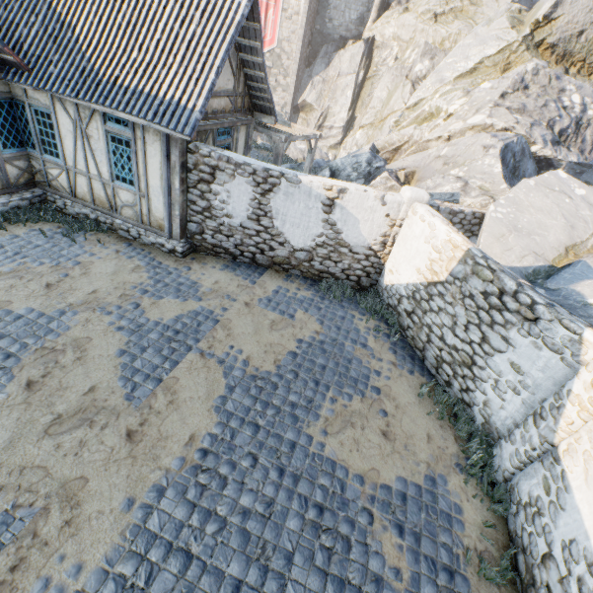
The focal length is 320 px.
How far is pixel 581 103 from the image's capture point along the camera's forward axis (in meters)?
15.4

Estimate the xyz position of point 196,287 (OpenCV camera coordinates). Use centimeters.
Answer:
(-261, -23, 840)

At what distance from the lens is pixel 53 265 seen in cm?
792

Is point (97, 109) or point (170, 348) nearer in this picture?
point (170, 348)

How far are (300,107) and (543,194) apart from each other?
34.8 meters

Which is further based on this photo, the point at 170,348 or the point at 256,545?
the point at 170,348

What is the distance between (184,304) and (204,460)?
12.7 ft

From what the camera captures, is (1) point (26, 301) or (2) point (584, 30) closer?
(1) point (26, 301)

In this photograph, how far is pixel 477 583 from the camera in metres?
4.40

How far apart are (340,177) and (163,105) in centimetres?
1200

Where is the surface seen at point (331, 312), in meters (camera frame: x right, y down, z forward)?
(0.97, 0.44, 8.75)

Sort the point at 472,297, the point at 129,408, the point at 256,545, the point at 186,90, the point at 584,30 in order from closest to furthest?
the point at 256,545 → the point at 129,408 → the point at 472,297 → the point at 186,90 → the point at 584,30

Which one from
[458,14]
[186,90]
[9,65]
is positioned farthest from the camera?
[458,14]

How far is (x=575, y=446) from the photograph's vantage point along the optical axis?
4422 millimetres

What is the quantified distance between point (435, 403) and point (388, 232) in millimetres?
4592

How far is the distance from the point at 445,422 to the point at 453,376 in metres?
1.08

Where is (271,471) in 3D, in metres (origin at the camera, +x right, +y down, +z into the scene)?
(-0.39, 2.82, 5.08)

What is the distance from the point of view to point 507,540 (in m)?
4.94

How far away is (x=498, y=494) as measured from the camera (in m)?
5.36

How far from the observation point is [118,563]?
3.87 meters

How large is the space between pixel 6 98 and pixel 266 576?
1226 centimetres

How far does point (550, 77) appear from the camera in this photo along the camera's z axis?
15063 millimetres

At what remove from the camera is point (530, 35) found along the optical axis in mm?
19582
